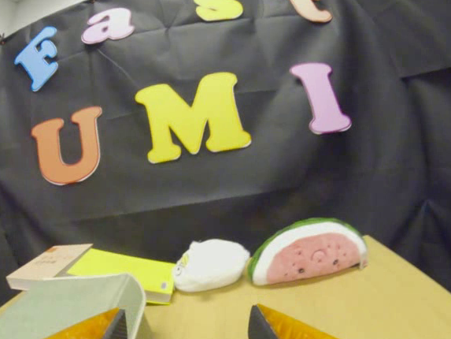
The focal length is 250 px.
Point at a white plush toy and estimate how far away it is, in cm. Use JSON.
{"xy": [211, 264], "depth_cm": 55.8}
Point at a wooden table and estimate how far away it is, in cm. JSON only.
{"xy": [386, 309], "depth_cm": 32.5}
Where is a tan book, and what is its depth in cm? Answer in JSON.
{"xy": [48, 264], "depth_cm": 59.0}
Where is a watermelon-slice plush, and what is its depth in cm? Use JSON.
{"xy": [308, 251], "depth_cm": 51.2}
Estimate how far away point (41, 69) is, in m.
0.792
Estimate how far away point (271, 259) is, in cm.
54.0
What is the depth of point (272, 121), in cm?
75.2
